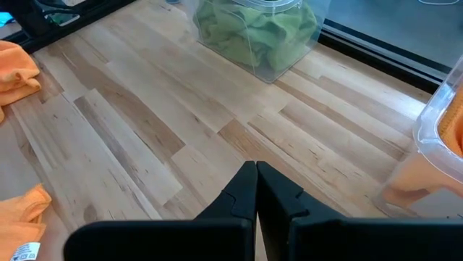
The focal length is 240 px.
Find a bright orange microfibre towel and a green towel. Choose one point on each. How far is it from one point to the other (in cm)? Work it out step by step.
Bright orange microfibre towel: pixel (19, 85), depth ≈ 43.5 cm
Green towel: pixel (253, 35), depth ≈ 34.5 cm
Gap in the image plane ≈ 43.5 cm
Depth gap = 43.5 - 34.5 = 9.0 cm
Total distance = sqrt(gap in the image plane^2 + depth gap^2) = sqrt(43.5^2 + 9.0^2) = 44.4 cm
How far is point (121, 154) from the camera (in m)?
0.35
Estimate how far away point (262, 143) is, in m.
0.34
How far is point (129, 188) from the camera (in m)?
0.32
